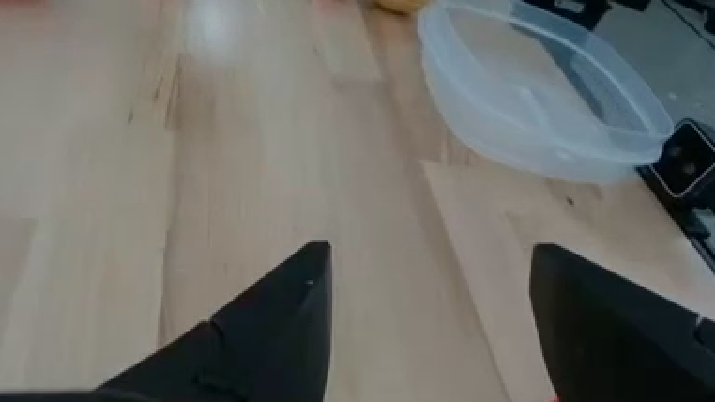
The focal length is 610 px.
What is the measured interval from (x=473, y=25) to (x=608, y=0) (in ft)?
1.581

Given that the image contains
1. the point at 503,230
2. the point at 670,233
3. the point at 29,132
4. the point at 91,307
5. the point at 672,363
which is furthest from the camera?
the point at 670,233

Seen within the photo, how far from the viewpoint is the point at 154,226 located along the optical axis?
255 mm

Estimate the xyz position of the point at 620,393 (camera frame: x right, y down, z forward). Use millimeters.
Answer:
(33, 24, 76)

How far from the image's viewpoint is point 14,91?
0.925 ft

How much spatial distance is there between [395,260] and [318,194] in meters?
0.051

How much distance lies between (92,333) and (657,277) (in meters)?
0.310

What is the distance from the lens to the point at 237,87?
0.347 m

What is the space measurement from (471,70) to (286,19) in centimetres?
14.3

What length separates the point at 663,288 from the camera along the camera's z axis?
0.356m

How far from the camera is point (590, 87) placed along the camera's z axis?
0.501 meters

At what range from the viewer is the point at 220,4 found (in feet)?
1.346

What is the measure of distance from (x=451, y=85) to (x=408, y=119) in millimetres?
36

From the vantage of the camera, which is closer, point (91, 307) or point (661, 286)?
point (91, 307)

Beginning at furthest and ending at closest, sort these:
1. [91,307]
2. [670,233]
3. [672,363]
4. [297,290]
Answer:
[670,233] > [91,307] > [297,290] > [672,363]

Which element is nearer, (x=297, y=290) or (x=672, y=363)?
(x=672, y=363)

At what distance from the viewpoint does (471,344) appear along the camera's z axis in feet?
0.889

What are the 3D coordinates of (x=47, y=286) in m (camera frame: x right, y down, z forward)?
(-0.109, 0.030, 0.219)

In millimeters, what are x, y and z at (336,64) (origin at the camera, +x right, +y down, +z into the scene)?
(-14, -92, 408)

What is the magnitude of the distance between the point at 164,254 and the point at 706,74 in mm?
3811

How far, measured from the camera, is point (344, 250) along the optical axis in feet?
0.932

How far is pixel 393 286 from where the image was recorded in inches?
10.99

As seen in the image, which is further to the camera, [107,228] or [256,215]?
[256,215]
